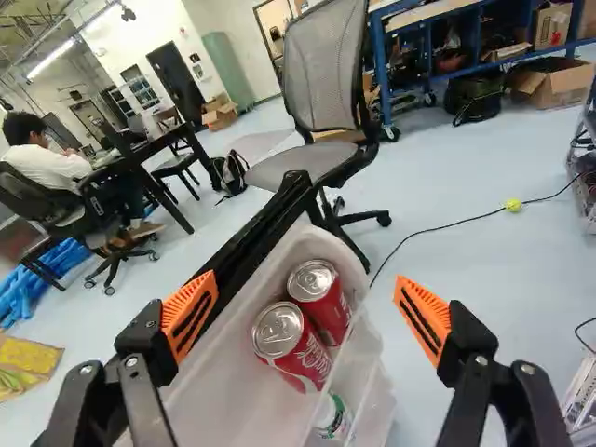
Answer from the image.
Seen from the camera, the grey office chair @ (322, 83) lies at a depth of 0.96 meters.
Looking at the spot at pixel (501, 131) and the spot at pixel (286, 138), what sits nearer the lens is the spot at pixel (501, 131).
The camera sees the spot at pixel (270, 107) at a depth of 6.07 meters.
